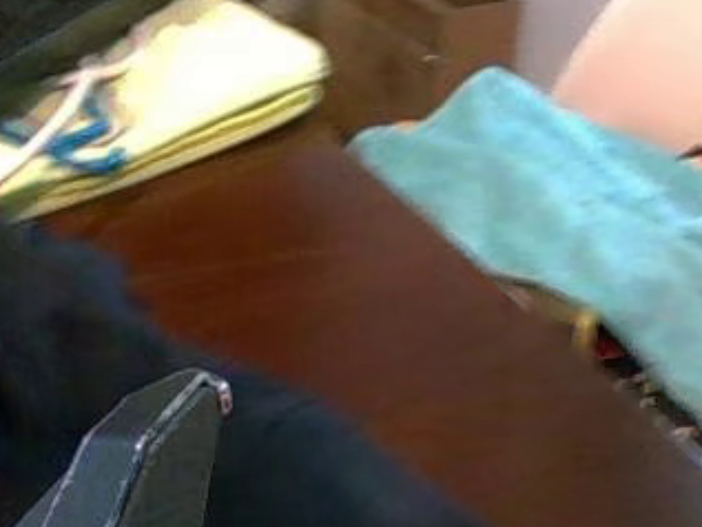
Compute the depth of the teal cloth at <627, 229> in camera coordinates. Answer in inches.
Roughly 20 inches.
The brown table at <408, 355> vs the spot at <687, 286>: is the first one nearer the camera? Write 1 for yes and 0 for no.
1
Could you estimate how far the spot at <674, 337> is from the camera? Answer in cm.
Roughly 50 centimeters.
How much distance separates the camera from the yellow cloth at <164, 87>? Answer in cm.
Roughly 48 centimeters.
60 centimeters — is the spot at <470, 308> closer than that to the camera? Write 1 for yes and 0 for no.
1
